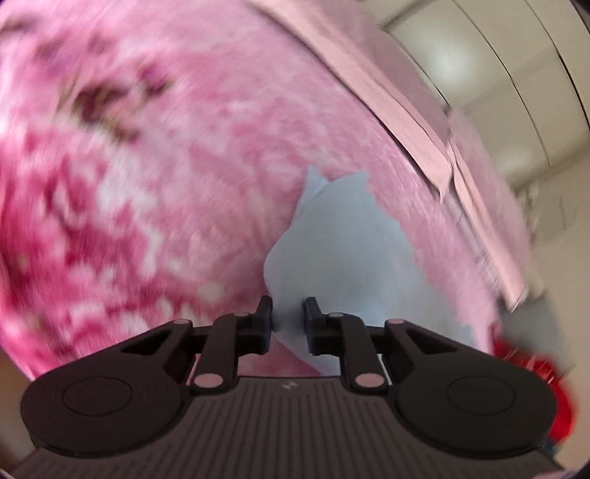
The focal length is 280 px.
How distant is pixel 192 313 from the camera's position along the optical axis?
0.141m

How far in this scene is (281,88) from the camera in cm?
36.7

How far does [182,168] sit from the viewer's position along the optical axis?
17.8 centimetres

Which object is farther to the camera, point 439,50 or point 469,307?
point 439,50

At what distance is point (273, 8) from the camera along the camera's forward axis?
1.566ft

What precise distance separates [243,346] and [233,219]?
0.114m

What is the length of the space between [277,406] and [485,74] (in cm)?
240.3

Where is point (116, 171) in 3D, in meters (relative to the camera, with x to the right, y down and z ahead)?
(-0.104, -0.038, 0.139)

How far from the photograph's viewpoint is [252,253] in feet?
0.626

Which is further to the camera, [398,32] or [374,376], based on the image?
[398,32]

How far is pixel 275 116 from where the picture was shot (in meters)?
0.309

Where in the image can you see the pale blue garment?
[342,251]

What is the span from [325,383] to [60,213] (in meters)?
0.143

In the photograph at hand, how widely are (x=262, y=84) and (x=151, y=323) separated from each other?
324mm

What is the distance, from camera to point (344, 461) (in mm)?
36

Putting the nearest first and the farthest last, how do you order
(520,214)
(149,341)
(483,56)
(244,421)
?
1. (244,421)
2. (149,341)
3. (520,214)
4. (483,56)

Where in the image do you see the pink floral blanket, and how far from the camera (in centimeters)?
(155, 177), 15.9 centimeters

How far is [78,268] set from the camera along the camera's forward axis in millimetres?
105

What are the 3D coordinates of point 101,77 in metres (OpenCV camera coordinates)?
(-0.146, -0.122, 0.149)
